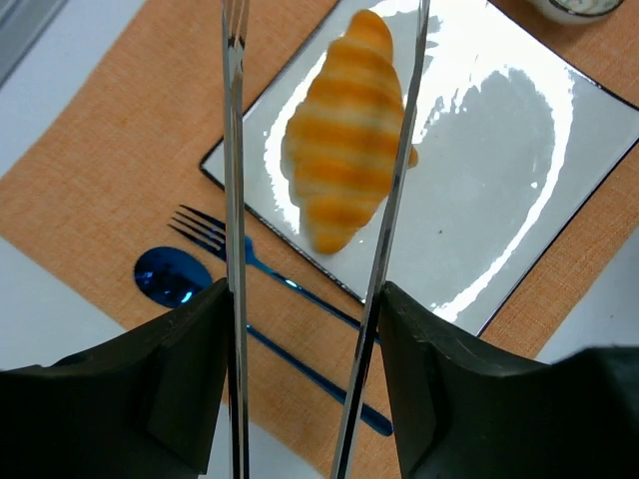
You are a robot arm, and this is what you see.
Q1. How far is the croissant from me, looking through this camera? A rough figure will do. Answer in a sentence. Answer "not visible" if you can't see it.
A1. That's 225 millimetres.

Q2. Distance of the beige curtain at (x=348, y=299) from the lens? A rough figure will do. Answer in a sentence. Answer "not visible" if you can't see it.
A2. not visible

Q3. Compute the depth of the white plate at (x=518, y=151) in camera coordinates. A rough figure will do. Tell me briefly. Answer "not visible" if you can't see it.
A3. Approximately 268 millimetres.

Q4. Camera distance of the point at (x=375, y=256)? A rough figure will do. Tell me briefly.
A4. 267 millimetres or so.

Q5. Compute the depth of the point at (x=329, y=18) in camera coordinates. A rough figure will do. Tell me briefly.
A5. 267 millimetres.

